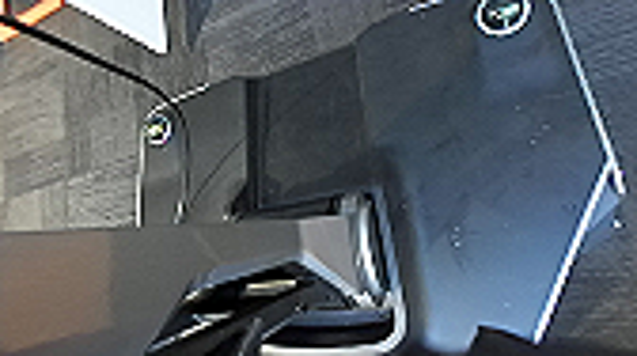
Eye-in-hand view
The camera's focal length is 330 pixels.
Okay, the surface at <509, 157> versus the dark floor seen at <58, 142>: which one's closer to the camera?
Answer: surface at <509, 157>
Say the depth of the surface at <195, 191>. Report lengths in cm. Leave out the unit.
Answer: 53.5
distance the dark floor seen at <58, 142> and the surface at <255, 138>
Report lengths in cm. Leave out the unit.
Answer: 93.3
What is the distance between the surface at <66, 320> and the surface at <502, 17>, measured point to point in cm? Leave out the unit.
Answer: 46.9
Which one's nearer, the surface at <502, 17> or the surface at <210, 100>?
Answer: surface at <502, 17>
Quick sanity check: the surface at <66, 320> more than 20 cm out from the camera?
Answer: no
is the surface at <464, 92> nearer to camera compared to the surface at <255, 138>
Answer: yes
